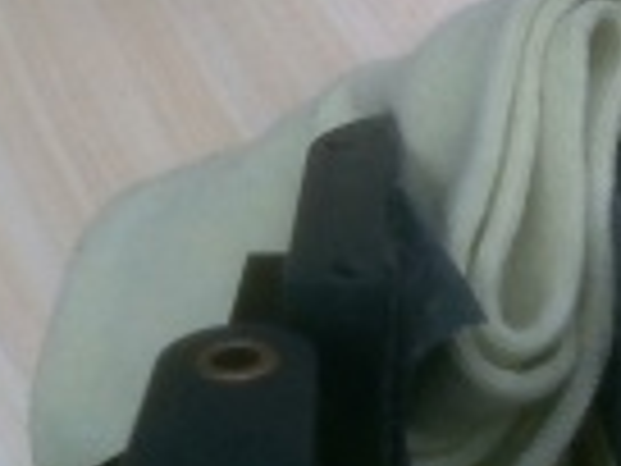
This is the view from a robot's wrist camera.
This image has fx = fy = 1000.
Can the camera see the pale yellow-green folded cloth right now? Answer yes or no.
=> Yes
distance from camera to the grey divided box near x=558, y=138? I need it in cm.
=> No grey divided box in view
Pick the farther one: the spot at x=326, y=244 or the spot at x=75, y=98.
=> The spot at x=75, y=98
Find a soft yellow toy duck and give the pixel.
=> Not visible
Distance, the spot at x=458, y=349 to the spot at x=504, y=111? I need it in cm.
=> 2.1 centimeters
